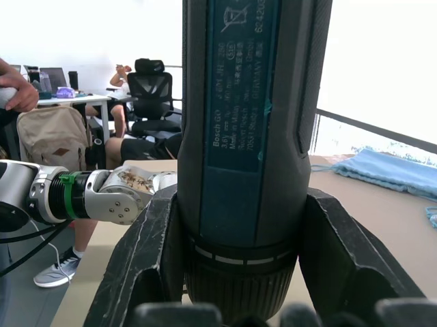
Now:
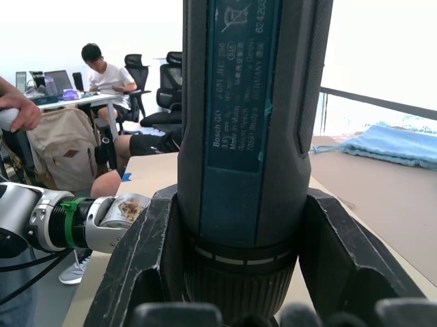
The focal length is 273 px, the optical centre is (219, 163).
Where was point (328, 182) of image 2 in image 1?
hidden
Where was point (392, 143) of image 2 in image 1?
[382, 168]
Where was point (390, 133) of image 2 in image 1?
[380, 158]
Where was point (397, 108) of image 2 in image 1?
[386, 135]
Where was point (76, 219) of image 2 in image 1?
moved
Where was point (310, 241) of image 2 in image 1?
on the gripper
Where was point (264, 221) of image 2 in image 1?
on the gripper
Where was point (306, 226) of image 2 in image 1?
on the gripper
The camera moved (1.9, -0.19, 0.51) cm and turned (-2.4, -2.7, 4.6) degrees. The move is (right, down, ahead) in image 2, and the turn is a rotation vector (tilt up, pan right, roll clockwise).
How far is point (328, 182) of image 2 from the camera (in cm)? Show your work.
Same point in image 1: hidden, so can't triangulate
Estimated depth ≈ 51.3 cm
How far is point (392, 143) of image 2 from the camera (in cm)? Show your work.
Same point in image 1: (382, 168)
Lens distortion: small
Without the rotation = (382, 168) rotated by (2.4, 2.7, -4.6) degrees = (400, 143)
Parallax in x = 400 - 392 = 8 px, too small to triangulate
Estimated depth ≈ 62.5 cm
